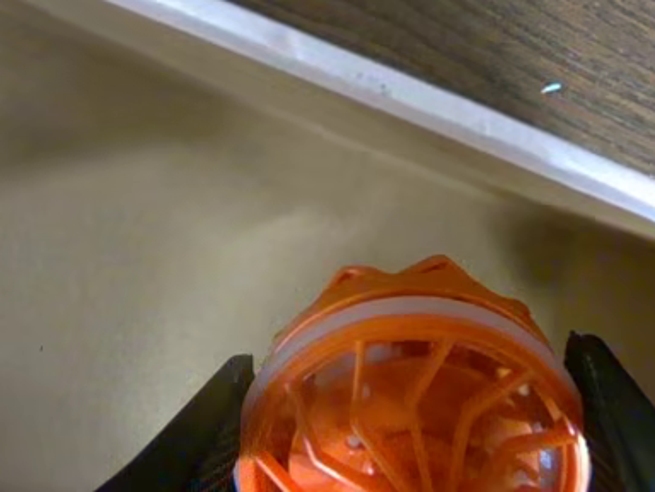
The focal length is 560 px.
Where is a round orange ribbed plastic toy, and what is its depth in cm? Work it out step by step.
Position in the image: (413, 397)
Edges: (260, 374), (565, 374)
Size in pixels = 565 − 260 = 305 px
Real size ≈ 4.5 cm
Distance from the camera = focal length × real size ÷ size in pixels = 560 × 4.5 ÷ 305 = 8.3 cm
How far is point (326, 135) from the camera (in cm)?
15.2
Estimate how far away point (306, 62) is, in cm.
15.0
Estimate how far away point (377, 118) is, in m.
0.152
